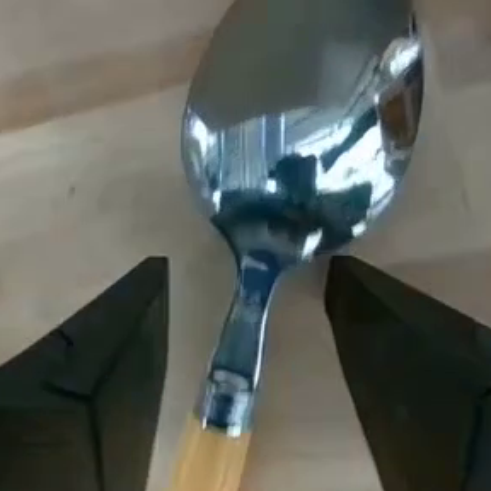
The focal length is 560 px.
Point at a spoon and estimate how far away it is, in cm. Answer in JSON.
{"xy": [302, 258], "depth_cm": 9.3}
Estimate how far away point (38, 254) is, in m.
0.12
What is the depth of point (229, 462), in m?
0.10
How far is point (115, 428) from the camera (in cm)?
6.5
